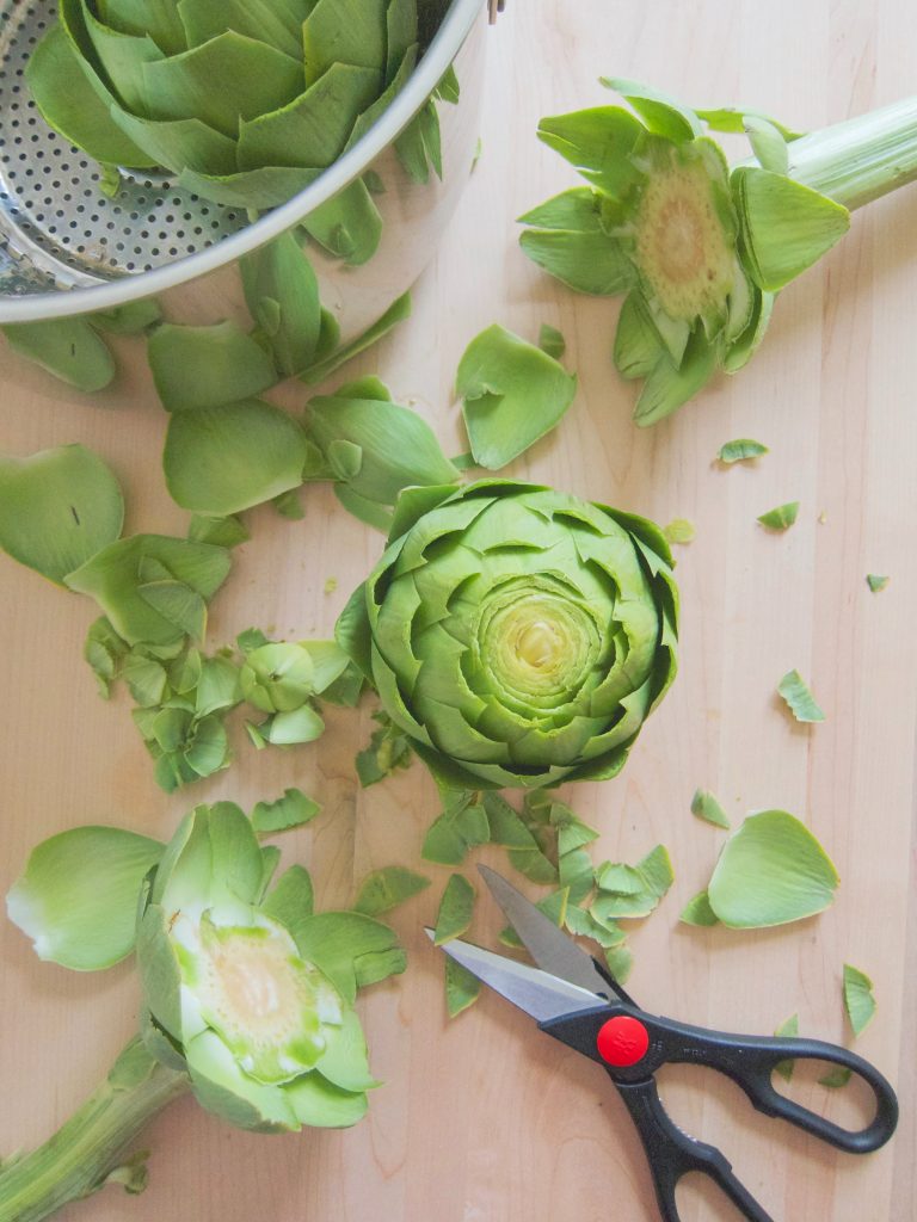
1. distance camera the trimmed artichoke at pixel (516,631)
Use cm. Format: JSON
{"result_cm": 58.5}
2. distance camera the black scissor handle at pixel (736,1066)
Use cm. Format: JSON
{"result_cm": 62.4}
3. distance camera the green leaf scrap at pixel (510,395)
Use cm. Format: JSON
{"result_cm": 63.7}
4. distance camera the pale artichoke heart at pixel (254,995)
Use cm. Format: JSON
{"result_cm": 61.3}
